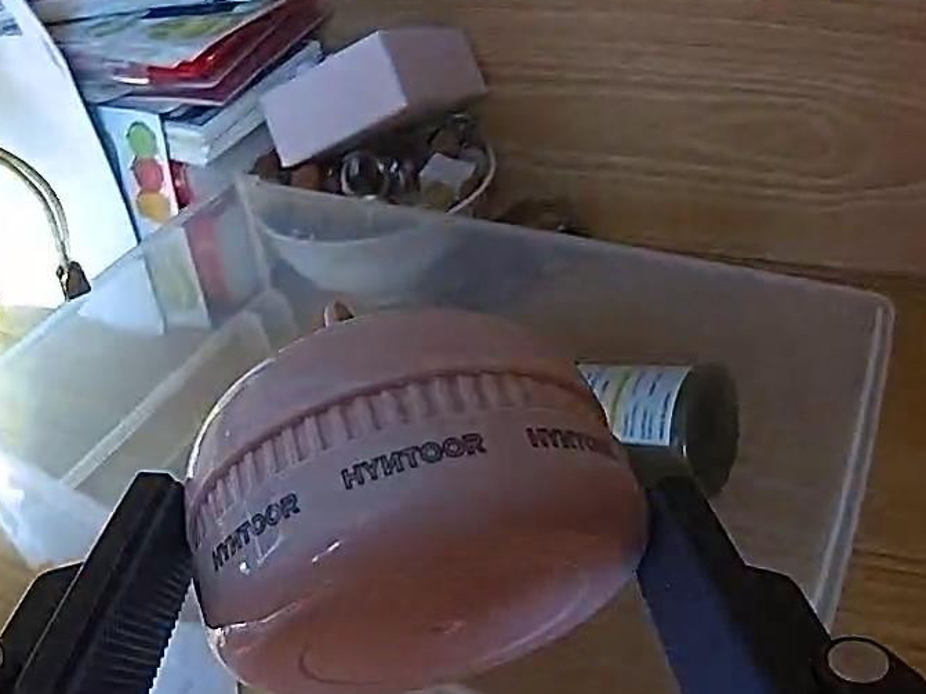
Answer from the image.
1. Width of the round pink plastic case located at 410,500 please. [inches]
about 2.1 in
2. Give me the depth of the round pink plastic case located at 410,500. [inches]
about 3.6 in
